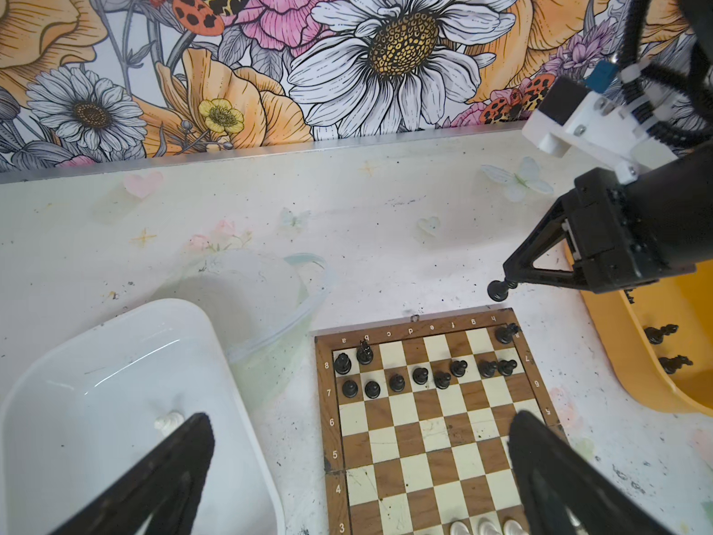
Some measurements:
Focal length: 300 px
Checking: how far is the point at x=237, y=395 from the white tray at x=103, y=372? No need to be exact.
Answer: 163 mm
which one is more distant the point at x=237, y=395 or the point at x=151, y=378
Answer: the point at x=151, y=378
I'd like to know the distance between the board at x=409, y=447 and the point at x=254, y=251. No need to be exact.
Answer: 281 mm
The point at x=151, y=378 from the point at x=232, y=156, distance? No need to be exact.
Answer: 323 mm
